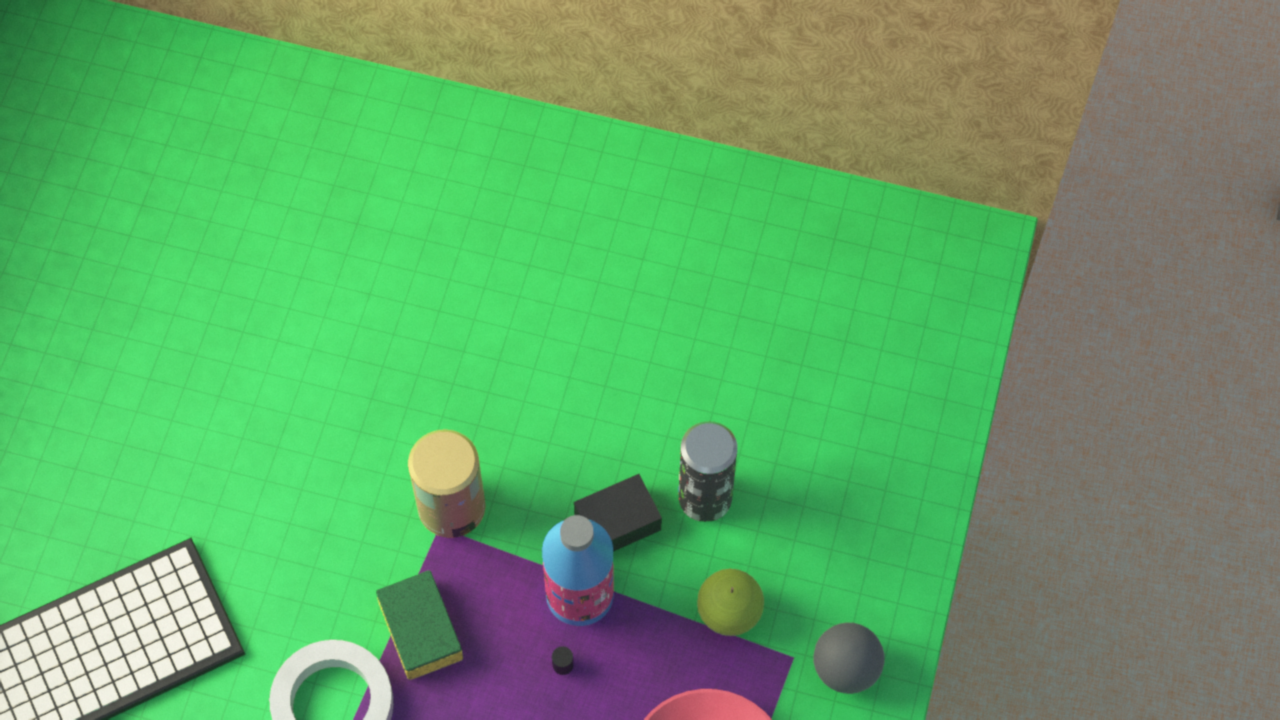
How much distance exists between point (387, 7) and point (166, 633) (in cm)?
67.3

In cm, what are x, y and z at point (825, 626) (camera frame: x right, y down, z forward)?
(17.8, 25.6, 236.1)

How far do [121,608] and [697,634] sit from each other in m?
0.551

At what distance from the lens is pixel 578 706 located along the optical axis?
2.326 metres

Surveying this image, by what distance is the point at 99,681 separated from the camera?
91.23 inches

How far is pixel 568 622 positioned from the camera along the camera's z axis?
2.355m

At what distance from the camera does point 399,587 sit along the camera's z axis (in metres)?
2.340

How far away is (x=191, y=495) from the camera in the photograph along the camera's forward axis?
2.415 metres

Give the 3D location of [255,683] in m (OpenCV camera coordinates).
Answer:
(-0.365, 0.307, 2.335)

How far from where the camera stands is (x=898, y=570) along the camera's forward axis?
238.5cm

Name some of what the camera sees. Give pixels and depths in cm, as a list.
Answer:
- bottle [578, 571]: 224.2 cm

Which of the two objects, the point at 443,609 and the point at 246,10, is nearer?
the point at 443,609

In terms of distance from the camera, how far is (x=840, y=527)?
240.4 cm

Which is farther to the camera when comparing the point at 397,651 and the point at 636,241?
the point at 636,241

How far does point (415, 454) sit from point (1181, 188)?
161.1 cm

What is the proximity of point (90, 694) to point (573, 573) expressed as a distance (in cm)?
47.6

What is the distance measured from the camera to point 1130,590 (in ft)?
10.740
